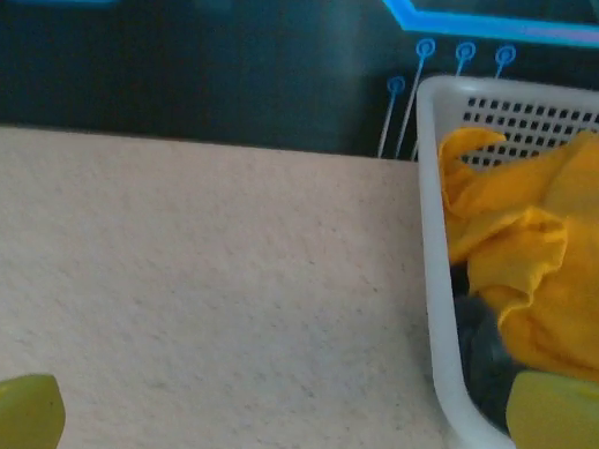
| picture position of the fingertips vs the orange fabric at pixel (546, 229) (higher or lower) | lower |
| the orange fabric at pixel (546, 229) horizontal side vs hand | right |
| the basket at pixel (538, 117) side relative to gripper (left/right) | right |
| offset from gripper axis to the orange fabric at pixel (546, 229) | right 15.9 cm / down 4.7 cm |
